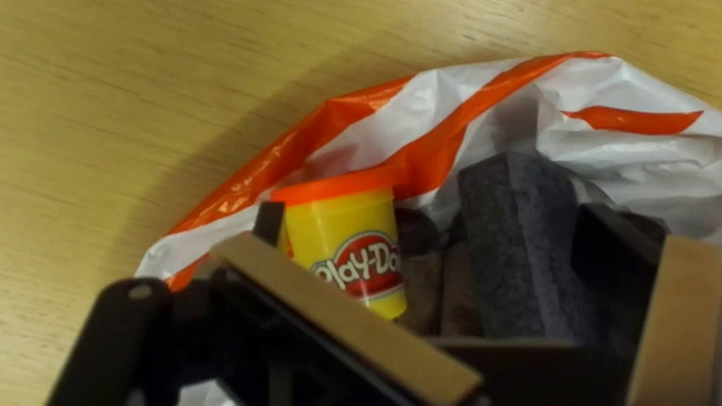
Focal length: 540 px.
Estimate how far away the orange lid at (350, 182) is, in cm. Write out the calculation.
Physical size: about 4.6 cm
Edge pixels: (270, 199), (395, 174)
Size in pixels = sqrt((395 - 270)^2 + (199 - 174)^2) = 127 px
Distance from the camera = focal length * physical size / size in pixels = 540 * 4.6 / 127 = 19.6 cm
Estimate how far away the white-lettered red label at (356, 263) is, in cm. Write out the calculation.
Physical size: about 2.4 cm
Edge pixels: (342, 243), (380, 296)
Size in pixels = sqrt((380 - 342)^2 + (296 - 243)^2) = 65 px
Distance from the camera = focal length * physical size / size in pixels = 540 * 2.4 / 65 = 19.9 cm
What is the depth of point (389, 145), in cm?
21.9
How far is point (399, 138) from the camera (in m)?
0.217
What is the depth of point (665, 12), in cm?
23.9
